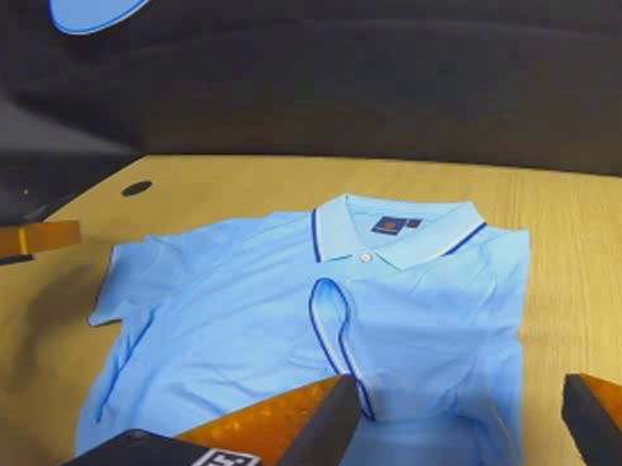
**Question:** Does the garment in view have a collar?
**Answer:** Yes, it does.

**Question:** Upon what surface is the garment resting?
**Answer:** The garment is resting on a light wooden table.

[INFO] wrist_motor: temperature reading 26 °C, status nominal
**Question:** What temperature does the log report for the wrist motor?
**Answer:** 26 °C

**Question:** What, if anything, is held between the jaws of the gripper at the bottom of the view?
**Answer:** Nothing; the jaws are open.

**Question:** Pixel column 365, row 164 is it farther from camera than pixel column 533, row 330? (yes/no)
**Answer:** yes

